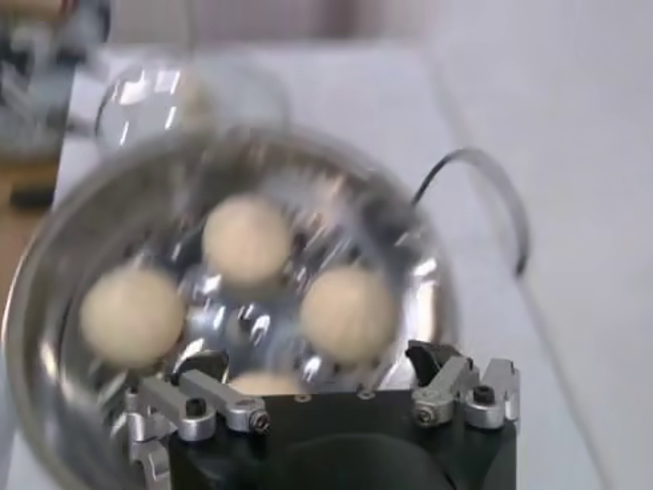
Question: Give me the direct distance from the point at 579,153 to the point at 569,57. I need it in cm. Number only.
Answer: 10.1

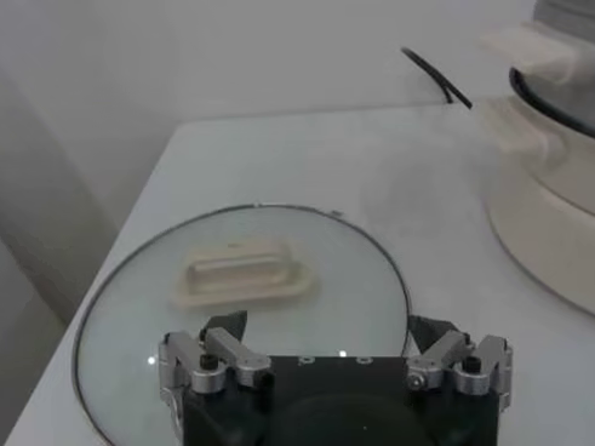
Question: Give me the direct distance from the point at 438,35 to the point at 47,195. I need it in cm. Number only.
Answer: 73.0

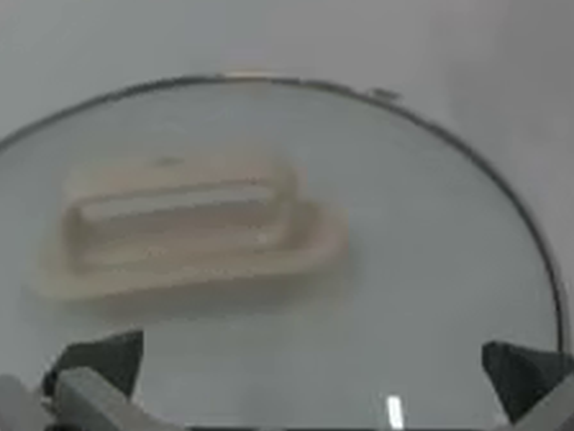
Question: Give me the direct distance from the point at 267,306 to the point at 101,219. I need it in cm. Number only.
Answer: 7.4

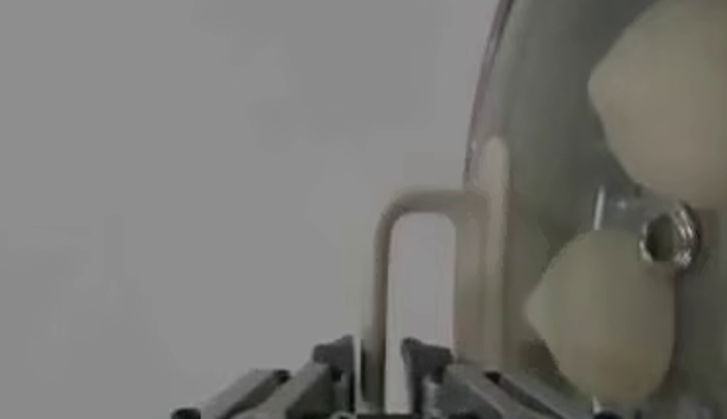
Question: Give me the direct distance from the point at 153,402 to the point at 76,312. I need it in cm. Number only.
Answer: 9.6

